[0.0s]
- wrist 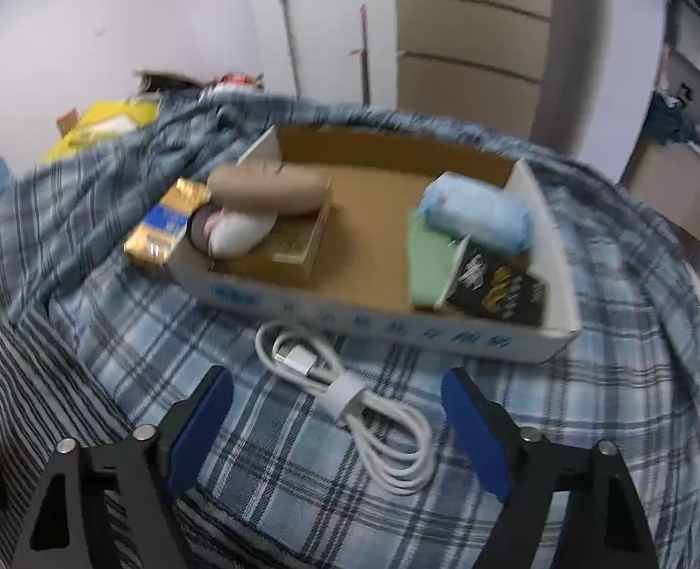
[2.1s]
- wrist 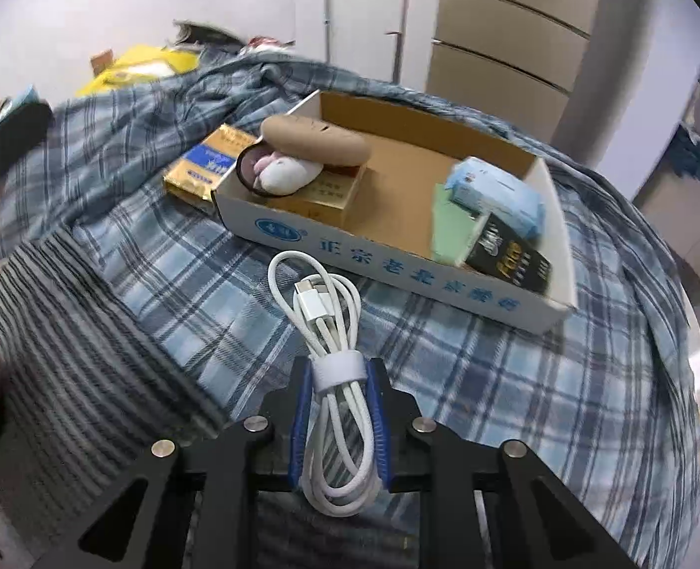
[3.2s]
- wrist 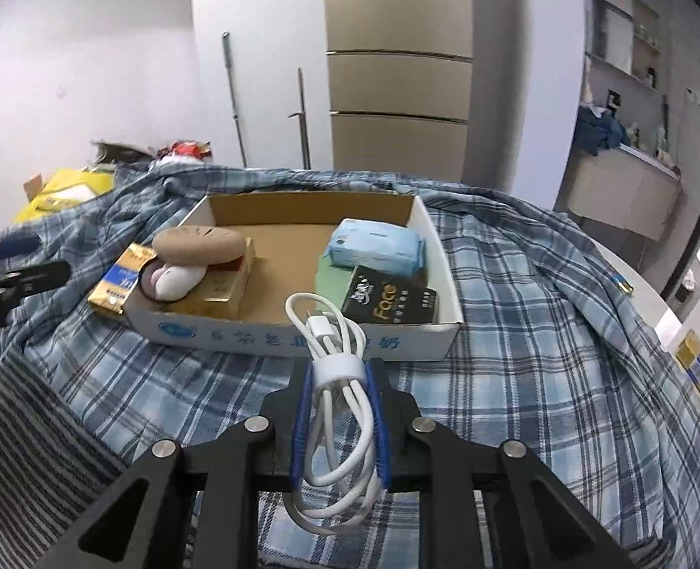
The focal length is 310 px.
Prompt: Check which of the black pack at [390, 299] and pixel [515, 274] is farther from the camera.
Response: pixel [515, 274]

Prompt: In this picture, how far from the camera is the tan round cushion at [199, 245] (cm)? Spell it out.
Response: twenty-one centimetres

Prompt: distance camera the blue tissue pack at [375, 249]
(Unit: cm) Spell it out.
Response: twenty-six centimetres

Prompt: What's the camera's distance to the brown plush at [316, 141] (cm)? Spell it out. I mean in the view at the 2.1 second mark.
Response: eighteen centimetres

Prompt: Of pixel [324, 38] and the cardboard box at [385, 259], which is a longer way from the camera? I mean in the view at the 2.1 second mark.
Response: pixel [324, 38]

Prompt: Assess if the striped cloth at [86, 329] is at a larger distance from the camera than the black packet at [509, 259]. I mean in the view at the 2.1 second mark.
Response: no

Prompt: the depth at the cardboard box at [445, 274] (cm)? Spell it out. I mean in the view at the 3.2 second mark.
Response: twenty-two centimetres

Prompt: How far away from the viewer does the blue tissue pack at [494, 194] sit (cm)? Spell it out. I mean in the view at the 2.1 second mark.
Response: twenty-two centimetres

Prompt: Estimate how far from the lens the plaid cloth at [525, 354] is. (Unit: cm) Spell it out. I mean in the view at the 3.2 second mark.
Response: twenty-one centimetres

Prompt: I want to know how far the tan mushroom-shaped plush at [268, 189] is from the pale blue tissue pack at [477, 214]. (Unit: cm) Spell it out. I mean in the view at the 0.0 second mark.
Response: fourteen centimetres

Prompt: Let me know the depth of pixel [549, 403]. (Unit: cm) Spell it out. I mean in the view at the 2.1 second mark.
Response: sixteen centimetres

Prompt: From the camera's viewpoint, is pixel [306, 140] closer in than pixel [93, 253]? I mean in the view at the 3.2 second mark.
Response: no

